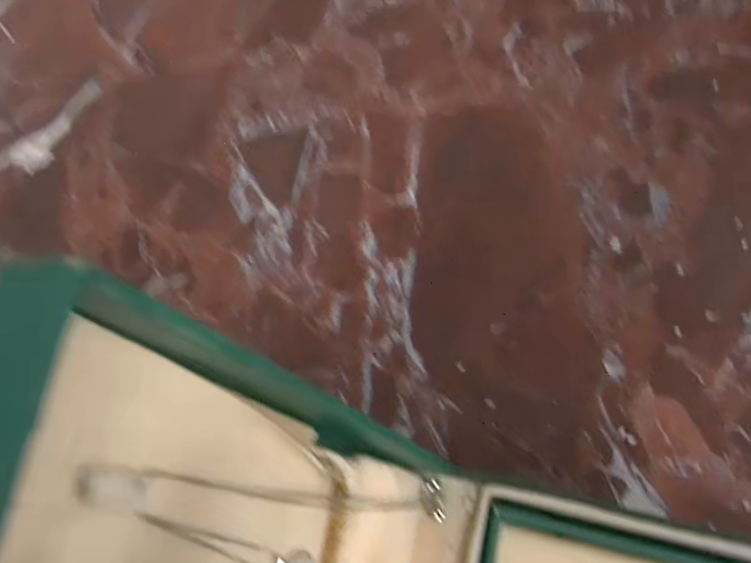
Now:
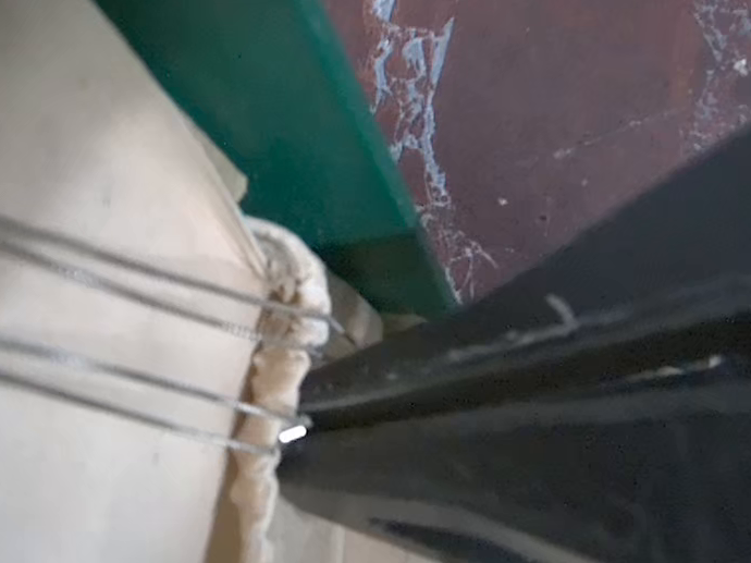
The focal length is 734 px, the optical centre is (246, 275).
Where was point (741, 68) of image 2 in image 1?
[616, 246]
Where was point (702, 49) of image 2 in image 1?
[586, 237]
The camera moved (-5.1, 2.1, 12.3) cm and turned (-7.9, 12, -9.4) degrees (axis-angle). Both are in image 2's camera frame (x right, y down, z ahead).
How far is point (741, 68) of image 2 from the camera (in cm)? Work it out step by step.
Match in image 1: (616, 246)
Lens distortion: small, but non-square pixels can throw off triangulation
Depth by eye ≈ 21.5 cm
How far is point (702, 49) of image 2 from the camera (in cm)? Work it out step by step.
Match in image 1: (586, 237)
Lens distortion: small, but non-square pixels can throw off triangulation
Depth by eye ≈ 21.6 cm
